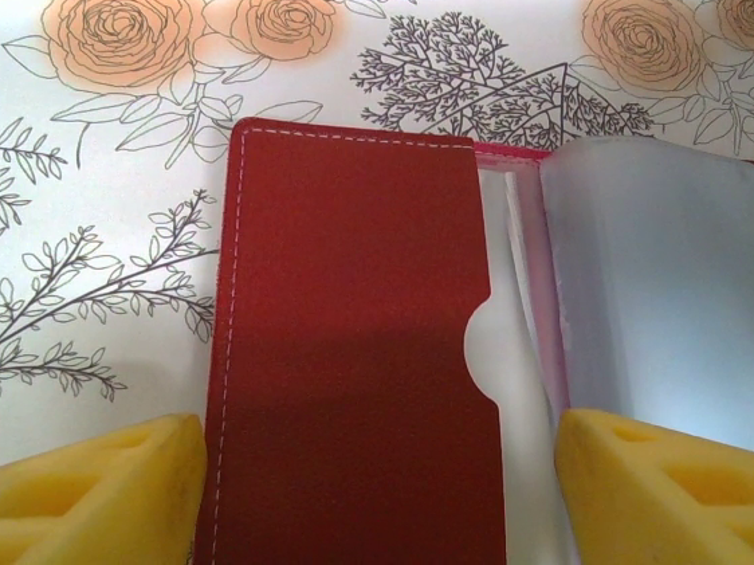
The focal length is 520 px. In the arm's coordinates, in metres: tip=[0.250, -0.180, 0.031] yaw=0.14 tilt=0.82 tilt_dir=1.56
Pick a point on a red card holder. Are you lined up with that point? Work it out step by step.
Red card holder: at (353, 364)
Going straight down, the gripper lands at: (375, 435)
Offset right in the image: about -0.005 m
Offset up in the image: about 0.013 m
Image right, in the arm's axes = (cos(yaw), sin(yaw)) = (cos(0.14), sin(0.14)) = (0.990, 0.140)
Image up, in the arm's axes = (-sin(yaw), cos(yaw)) = (-0.140, 0.990)
Move = offset right * image right + offset up * image up = -0.005 * (0.990, 0.140) + 0.013 * (-0.140, 0.990) = (-0.007, 0.012) m
Target = tip + move = (0.250, -0.180) + (-0.007, 0.012) = (0.243, -0.168) m
Length of the move = sqrt((-0.007)^2 + 0.012^2) = 0.014 m
Lined up (within 0.02 m)? 0.014 < 0.02, so yes
